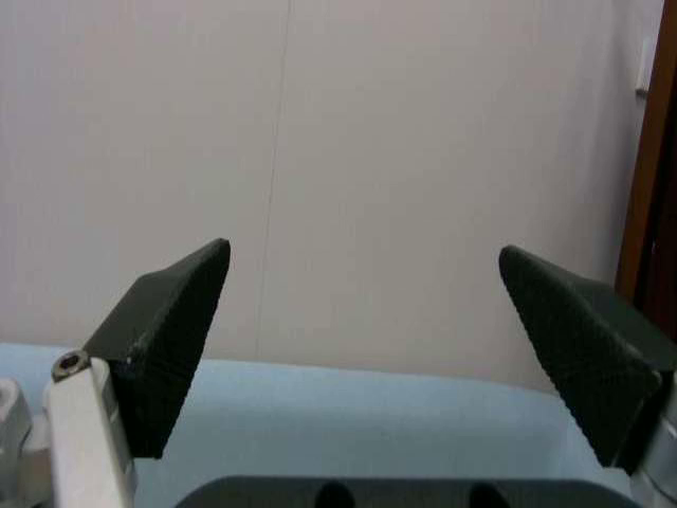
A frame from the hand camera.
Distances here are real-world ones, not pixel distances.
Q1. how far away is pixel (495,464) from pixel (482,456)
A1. 2.9cm

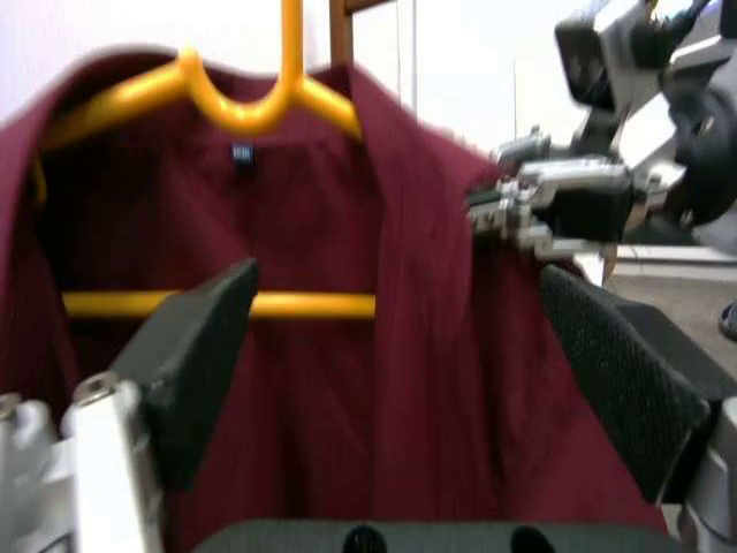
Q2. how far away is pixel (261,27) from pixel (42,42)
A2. 37.5cm

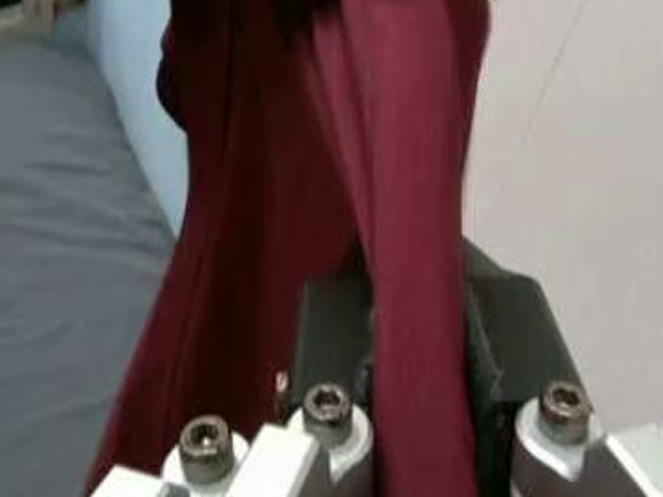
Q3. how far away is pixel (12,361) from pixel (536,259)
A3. 65.0cm

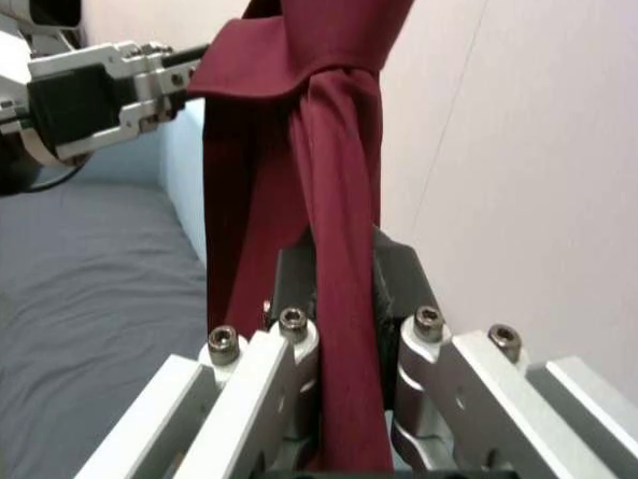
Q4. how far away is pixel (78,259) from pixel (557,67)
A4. 103.6cm

